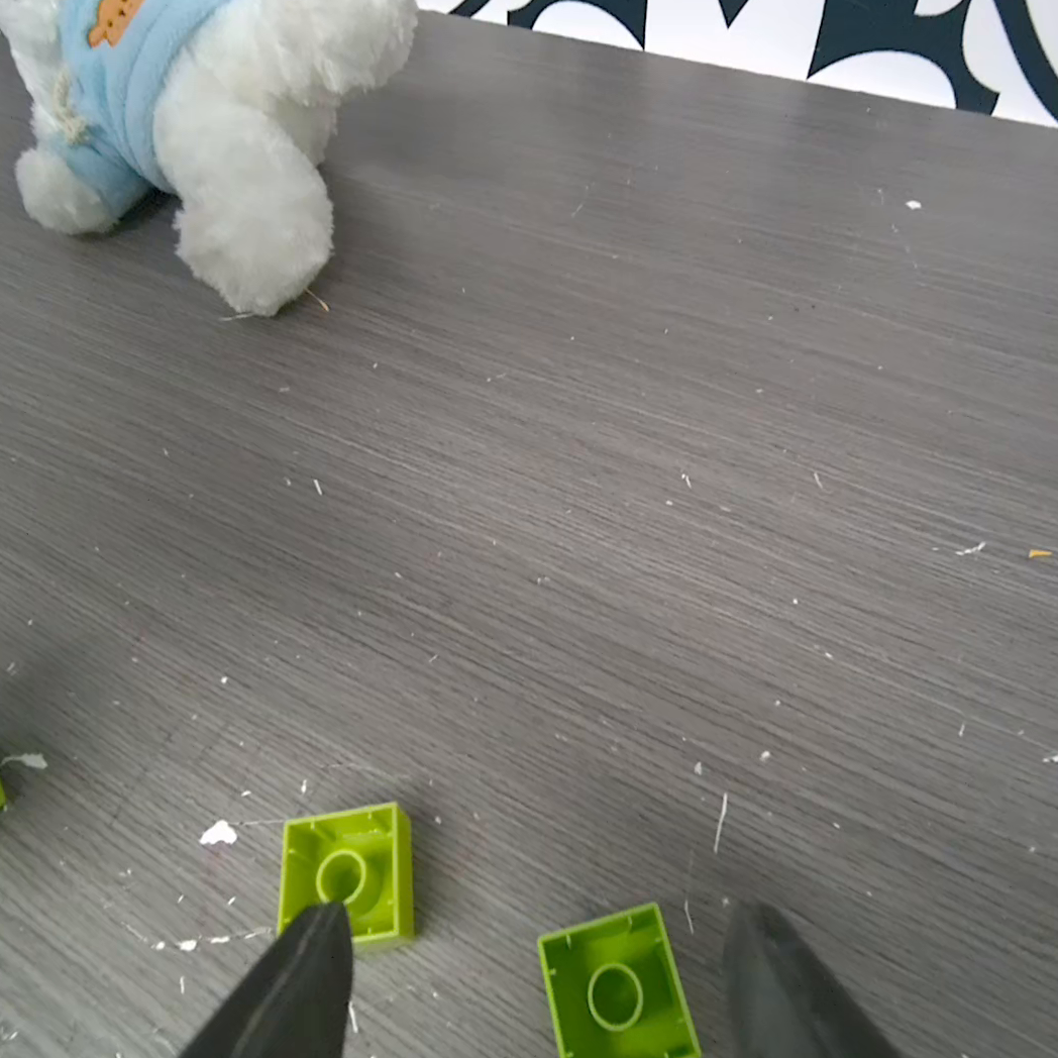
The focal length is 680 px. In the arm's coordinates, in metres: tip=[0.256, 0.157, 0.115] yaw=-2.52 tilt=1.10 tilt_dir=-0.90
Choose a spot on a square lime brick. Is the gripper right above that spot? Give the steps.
Square lime brick: at (622, 1021)
Spot straight below the gripper: (584, 1001)
Gap right in the picture ≈ 0.009 m
Gap up in the picture ≈ -0.004 m
Picture right, in the arm's axes = (cos(yaw), sin(yaw)) = (cos(-2.52), sin(-2.52)) = (-0.813, -0.582)
Picture up, in the arm's axes = (-sin(yaw), cos(yaw)) = (0.582, -0.813)
Move = gap right × picture right + gap up × picture up = 0.009 × (-0.813, -0.582) + (-0.004) × (0.582, -0.813) = (-0.010, -0.002) m
New position = tip + move = (0.256, 0.157) + (-0.010, -0.002) = (0.246, 0.155) m
Length of the move = √((-0.010)² + (-0.002)²) = 0.010 m
Lined up (within 0.02 m)? 0.010 < 0.02, so yes
